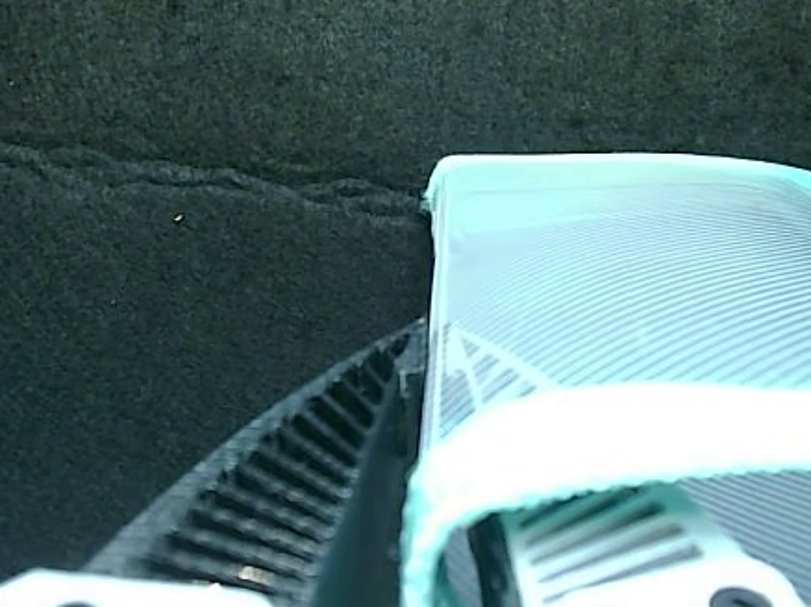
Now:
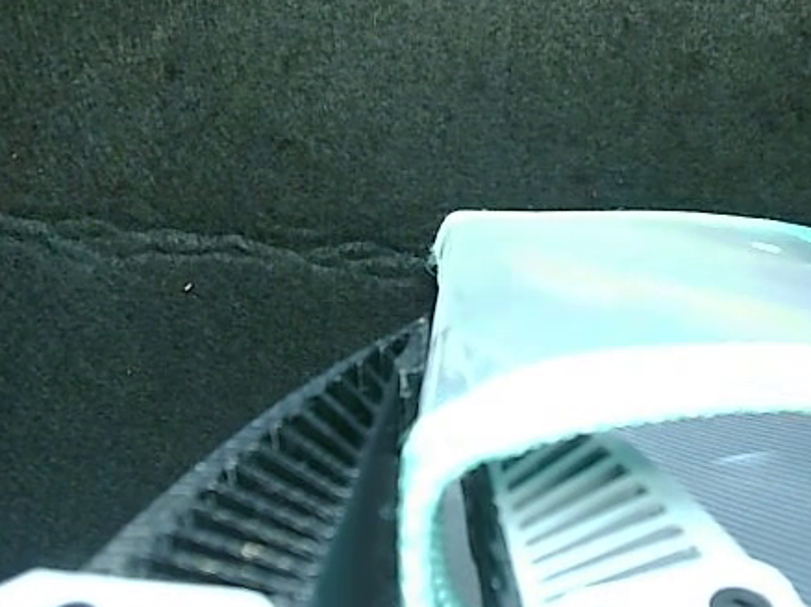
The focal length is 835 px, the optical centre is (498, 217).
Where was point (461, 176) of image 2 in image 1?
[458, 117]
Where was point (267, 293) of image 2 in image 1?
[256, 229]
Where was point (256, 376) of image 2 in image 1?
[239, 315]
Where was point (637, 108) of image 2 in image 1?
[632, 57]
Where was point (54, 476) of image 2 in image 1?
[24, 415]
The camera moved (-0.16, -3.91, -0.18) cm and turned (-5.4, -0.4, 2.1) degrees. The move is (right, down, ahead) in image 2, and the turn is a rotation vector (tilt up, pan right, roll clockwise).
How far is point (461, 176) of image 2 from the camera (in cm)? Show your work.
In image 1: (458, 117)
Lens distortion: small
Without the rotation = (458, 117) rotated by (5.4, 0.4, -2.1) degrees = (458, 38)
Shift in y = 38 − 176 = -138 px
Pixels from centre = 38 − 217 = -179 px
Depth = (focal length × move down − pixels from centre × move ahead) ÷ shift = (835 × (-3.91) − (-179) × (-0.18)) ÷ (-138) = (-3264.85 − 32.22) ÷ (-138) = -3297.07 ÷ (-138) = 23.9 cm
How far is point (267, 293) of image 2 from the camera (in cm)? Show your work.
In image 1: (256, 229)
Lens distortion: small
Without the rotation = (256, 229) rotated by (5.4, 0.4, -2.1) degrees = (261, 159)
Shift in y = 159 − 293 = -134 px
Pixels from centre = 159 − 217 = -58 px
Depth = (focal length × move down − pixels from centre × move ahead) ÷ shift = (835 × (-3.91) − (-58) × (-0.18)) ÷ (-134) = (-3264.85 − 10.44) ÷ (-134) = -3275.29 ÷ (-134) = 24.4 cm
